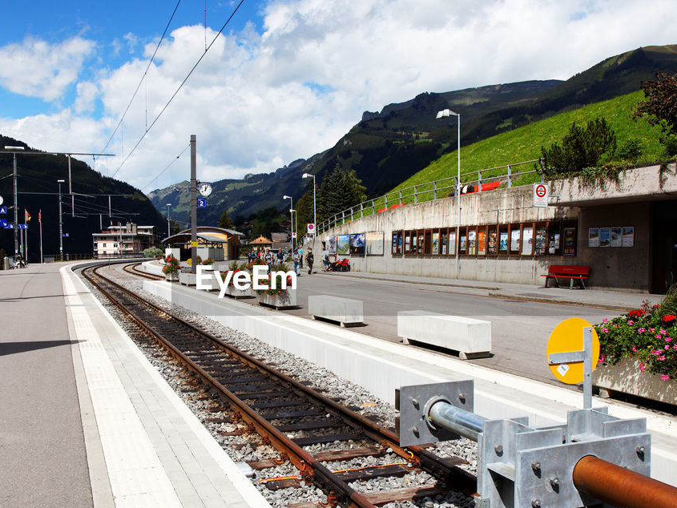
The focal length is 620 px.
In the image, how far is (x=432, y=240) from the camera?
36.9 meters

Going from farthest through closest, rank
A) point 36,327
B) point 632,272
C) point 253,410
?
point 632,272
point 36,327
point 253,410

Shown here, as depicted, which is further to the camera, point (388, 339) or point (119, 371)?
point (388, 339)

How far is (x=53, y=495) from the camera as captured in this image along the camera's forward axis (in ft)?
15.3

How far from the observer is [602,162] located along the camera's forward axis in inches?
1136

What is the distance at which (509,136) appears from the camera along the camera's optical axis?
6864cm

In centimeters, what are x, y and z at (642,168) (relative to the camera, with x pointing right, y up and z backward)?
(1011, 282, -2111)

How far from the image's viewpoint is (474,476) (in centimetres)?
528

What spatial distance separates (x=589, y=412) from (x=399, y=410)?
1.11 m

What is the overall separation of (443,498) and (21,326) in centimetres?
1365

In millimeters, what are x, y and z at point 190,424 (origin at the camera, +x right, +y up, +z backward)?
(-1591, -1829, -6585)

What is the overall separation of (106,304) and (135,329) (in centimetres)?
769

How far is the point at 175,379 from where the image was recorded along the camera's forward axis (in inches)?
384

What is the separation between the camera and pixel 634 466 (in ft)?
11.7

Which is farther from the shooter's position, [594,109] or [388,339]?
[594,109]

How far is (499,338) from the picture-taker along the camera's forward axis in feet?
42.0

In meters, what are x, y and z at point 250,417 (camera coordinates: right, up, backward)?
(-1.04, -1.93, -7.24)

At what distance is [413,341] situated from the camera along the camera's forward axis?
12.1 m

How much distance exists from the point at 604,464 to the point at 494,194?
2883 cm

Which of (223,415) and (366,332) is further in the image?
(366,332)

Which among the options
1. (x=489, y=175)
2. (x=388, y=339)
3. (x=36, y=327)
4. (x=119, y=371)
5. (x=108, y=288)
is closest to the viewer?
(x=119, y=371)

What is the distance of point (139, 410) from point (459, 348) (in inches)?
214

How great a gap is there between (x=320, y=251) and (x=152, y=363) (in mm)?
47749
